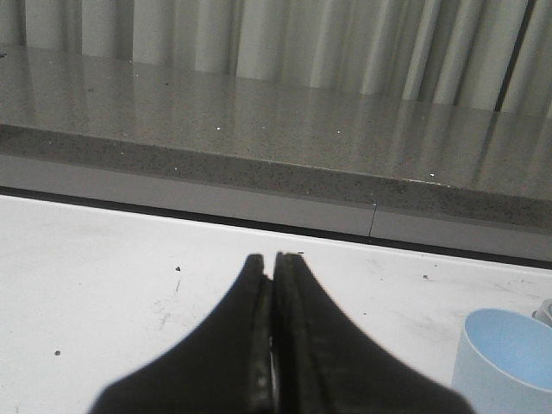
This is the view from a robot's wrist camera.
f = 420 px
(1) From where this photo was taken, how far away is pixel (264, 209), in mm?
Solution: about 551 mm
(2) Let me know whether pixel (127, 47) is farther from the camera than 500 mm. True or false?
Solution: true
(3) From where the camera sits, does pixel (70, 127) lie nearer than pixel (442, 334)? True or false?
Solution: false
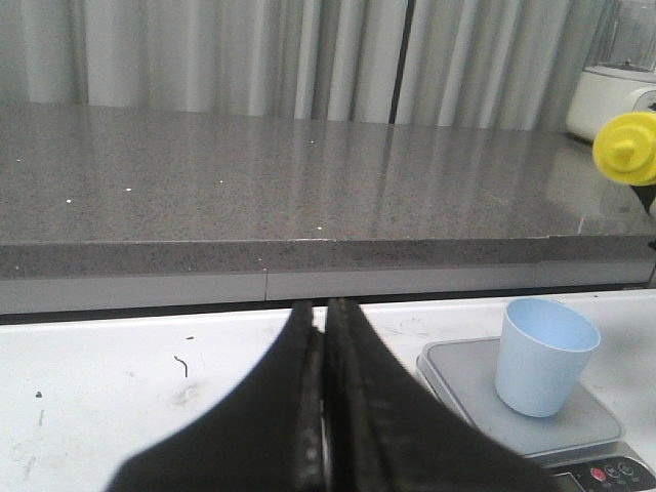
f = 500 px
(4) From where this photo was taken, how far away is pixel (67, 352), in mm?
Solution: about 510 mm
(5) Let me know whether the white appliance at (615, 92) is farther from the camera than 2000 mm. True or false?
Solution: false
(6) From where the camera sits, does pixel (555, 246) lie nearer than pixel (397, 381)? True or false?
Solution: false
